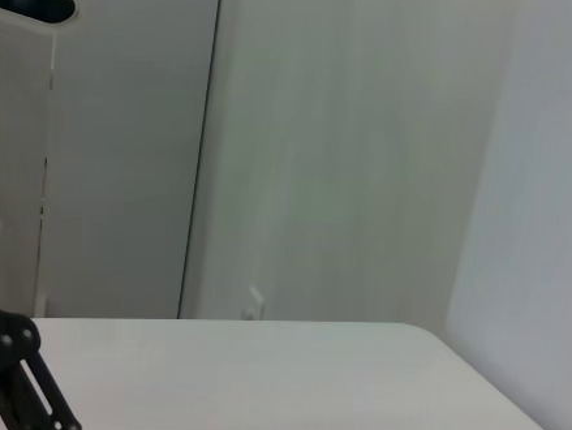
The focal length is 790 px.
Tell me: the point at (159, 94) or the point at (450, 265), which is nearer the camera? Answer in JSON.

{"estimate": "point at (450, 265)"}

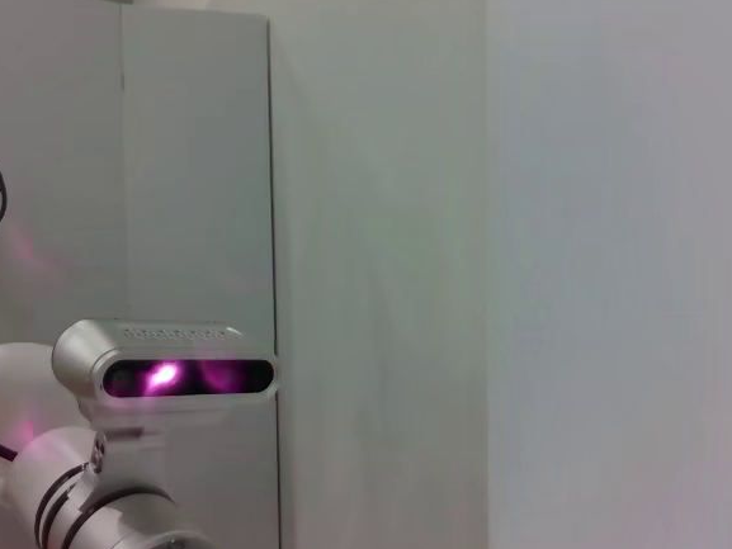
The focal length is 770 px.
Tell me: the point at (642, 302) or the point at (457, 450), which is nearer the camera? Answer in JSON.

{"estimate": "point at (642, 302)"}

